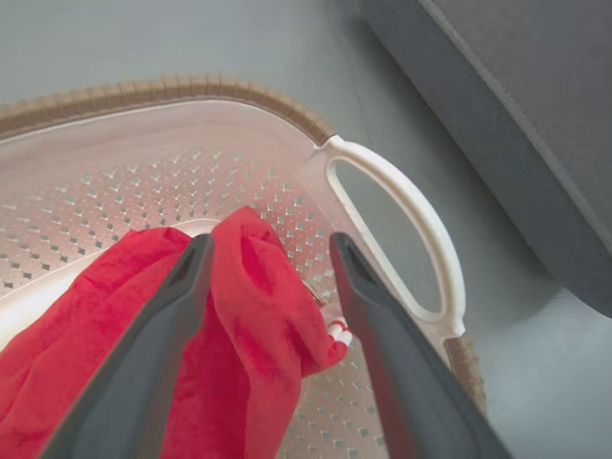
> What is the true 3D distance from the clothing @ 250,319 to the spot at pixel 155,92? Report lengths in mm. A rough figure will do. Return JSON.
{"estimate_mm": 118}
> Which is closest to the camera between the clothing @ 250,319 and the spot at pixel 506,363? Return JSON.
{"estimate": "clothing @ 250,319"}
> What is the distance between the camera and the spot at pixel 14,72? Report lengths in mm. A rough figure will do. Return JSON.
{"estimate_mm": 261}
> Checking: how far is the spot at pixel 377,352 from my camera right now? Report lengths in mm. A rough figure will do. Return JSON.
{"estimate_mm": 66}
